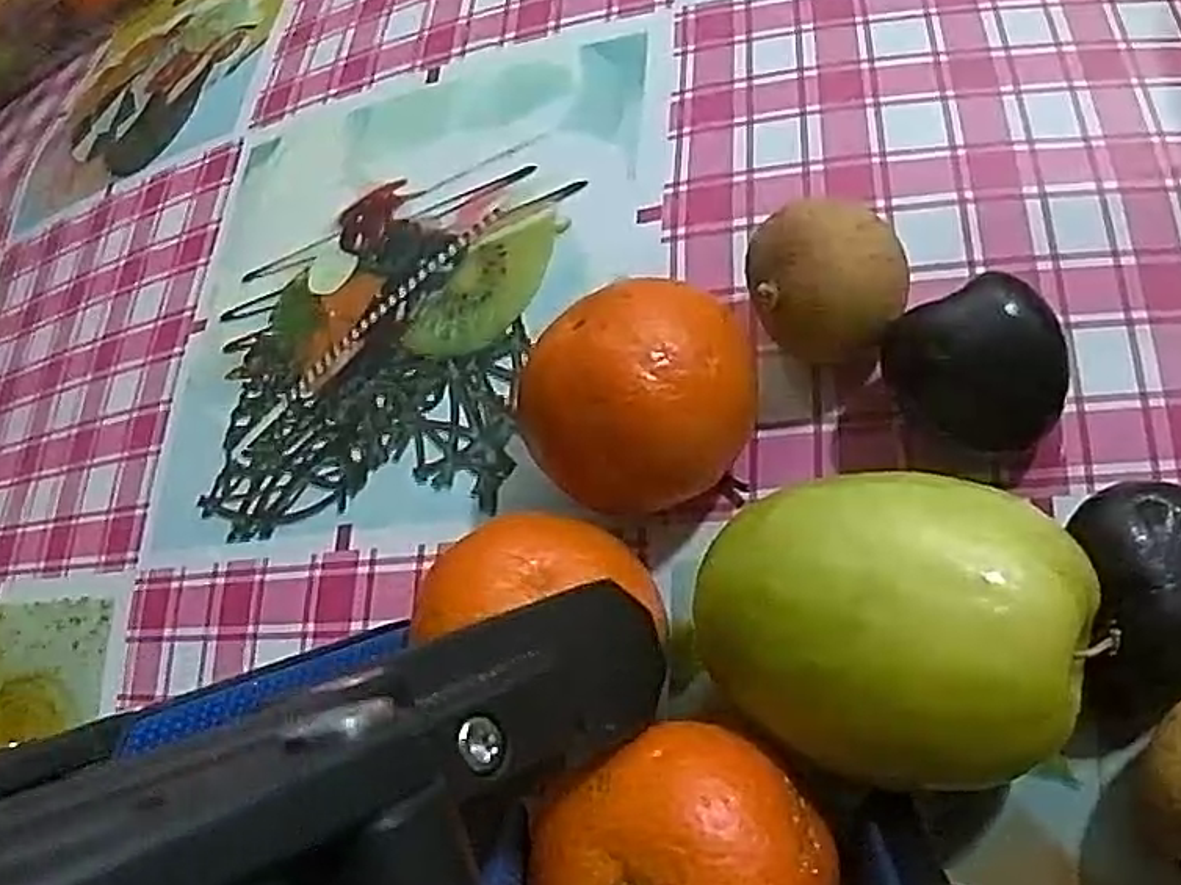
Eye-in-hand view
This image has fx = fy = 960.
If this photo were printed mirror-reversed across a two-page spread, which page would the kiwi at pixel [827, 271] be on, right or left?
Left.
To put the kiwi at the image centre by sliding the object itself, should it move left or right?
Left.
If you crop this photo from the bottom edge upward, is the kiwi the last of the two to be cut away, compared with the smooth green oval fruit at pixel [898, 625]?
Yes.
